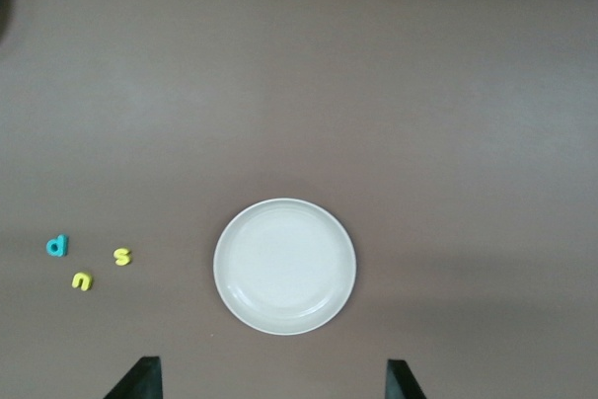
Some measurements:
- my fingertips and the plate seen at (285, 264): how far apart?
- Approximately 38.9 centimeters.
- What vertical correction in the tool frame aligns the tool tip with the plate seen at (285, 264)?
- Down 3.6 centimeters.
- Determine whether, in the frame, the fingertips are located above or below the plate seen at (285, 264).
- Below.
